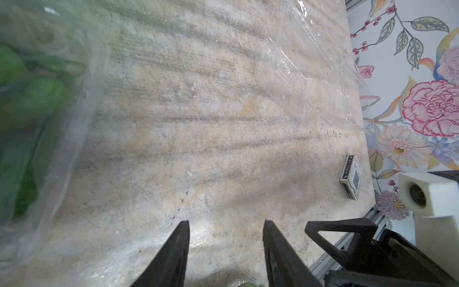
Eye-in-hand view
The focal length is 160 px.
The remaining forward travel before the fingers are even with the small box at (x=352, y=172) is 0.262 meters.
Measured sideways from the fingers, the position of the small box is 0.315 meters to the right.
